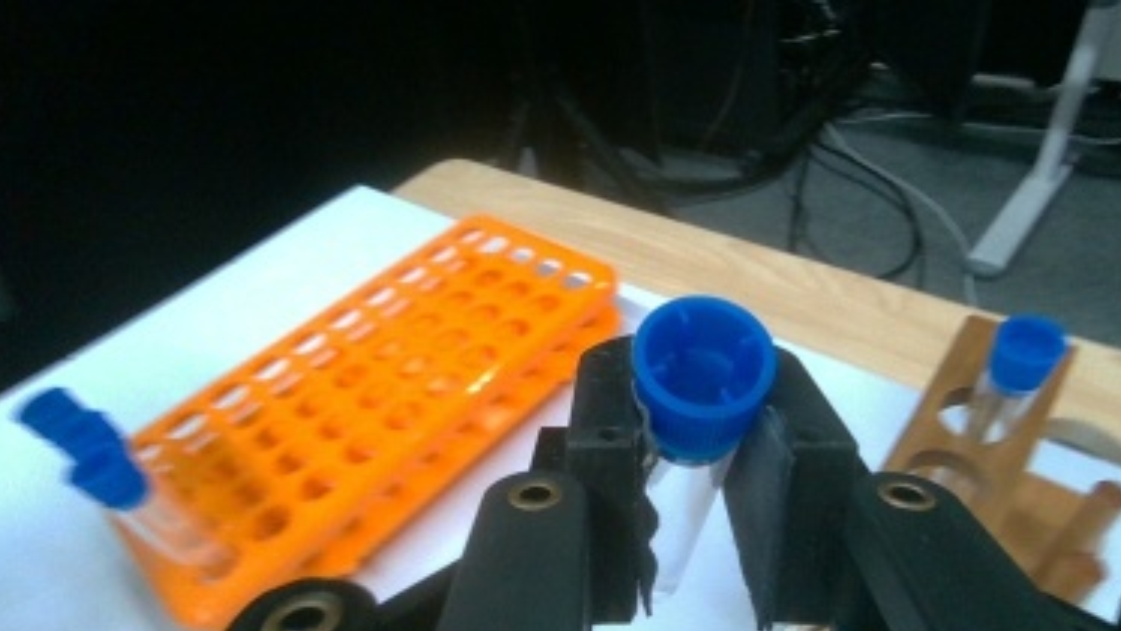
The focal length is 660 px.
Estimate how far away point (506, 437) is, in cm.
33.6
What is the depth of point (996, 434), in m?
0.195
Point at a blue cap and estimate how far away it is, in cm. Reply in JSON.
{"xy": [1029, 350], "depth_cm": 16.8}
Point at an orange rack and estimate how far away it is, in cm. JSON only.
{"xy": [302, 458], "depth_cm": 29.0}
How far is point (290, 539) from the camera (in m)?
0.254
